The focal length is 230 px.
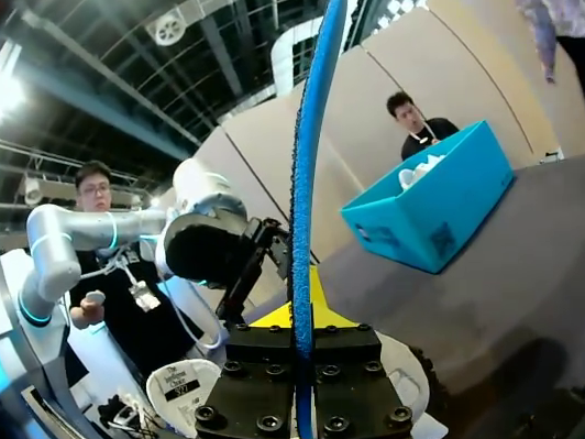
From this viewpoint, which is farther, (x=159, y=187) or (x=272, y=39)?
(x=159, y=187)

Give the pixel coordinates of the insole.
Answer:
[312, 156]

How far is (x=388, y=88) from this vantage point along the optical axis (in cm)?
159.1

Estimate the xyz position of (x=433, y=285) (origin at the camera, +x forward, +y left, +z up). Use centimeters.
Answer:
(28.7, -20.8, -9.9)

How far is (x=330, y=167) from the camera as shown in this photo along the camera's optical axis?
5.845ft

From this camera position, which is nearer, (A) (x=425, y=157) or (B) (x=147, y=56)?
(A) (x=425, y=157)

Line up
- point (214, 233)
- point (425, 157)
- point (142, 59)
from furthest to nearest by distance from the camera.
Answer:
point (142, 59) → point (425, 157) → point (214, 233)

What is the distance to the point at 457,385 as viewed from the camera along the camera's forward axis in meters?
0.12

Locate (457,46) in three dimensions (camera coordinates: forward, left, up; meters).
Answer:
(1.184, -1.407, 1.508)

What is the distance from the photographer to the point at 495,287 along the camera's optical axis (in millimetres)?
182

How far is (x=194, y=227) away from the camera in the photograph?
8.18 inches

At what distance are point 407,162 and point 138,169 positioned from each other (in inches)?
257.23

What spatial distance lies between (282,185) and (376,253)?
3.969 ft

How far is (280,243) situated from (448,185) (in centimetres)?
27.9

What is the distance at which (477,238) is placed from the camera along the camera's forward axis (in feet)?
0.94

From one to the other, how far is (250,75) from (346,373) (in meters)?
6.03

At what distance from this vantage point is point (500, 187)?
0.31 meters

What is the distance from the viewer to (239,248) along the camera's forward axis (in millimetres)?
237
